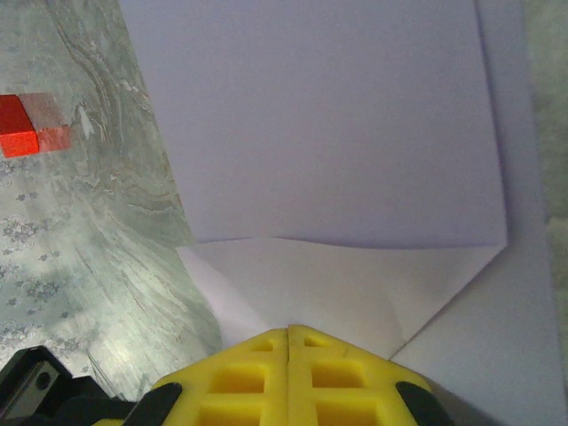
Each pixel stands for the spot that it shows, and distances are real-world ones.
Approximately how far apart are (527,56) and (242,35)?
2.14 inches

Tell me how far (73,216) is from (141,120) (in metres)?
0.236

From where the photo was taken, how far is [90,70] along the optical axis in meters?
0.158

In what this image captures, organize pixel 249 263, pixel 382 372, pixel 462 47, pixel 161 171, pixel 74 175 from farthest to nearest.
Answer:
pixel 74 175 > pixel 161 171 > pixel 249 263 > pixel 382 372 > pixel 462 47

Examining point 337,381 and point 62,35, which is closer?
point 337,381

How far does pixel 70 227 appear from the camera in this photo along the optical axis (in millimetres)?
349

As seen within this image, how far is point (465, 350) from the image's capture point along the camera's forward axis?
0.187ft

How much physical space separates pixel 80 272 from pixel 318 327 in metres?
0.397

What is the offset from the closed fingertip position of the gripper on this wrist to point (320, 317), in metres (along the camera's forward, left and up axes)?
(-0.010, -0.008, 0.010)

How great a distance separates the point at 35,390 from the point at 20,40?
10.24 inches

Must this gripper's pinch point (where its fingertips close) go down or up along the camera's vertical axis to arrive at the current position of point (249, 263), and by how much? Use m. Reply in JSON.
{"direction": "up", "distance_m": 0.021}

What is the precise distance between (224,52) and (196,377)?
0.071 meters

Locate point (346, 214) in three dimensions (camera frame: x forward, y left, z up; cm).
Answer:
(6.8, -1.2, 0.0)

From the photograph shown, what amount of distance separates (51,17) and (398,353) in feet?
0.740

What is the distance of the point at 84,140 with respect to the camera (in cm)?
20.4

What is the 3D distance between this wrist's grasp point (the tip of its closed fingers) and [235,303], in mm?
28

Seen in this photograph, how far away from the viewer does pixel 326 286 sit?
0.078 meters

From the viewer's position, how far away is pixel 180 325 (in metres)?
0.170

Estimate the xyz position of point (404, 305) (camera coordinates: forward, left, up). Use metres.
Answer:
(0.063, -0.022, -0.017)

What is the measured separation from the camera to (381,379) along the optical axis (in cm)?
6.4

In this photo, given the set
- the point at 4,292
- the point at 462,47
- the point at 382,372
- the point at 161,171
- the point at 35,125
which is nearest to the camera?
the point at 462,47

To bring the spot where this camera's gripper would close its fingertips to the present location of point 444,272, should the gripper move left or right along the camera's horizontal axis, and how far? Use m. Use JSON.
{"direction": "right", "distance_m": 0.024}

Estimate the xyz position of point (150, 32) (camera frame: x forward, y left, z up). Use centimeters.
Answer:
(10.4, 4.1, 5.5)

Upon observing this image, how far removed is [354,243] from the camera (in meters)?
0.068

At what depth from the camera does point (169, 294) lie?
0.554 ft

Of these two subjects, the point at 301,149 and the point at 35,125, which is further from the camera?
the point at 35,125

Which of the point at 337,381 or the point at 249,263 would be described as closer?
the point at 337,381
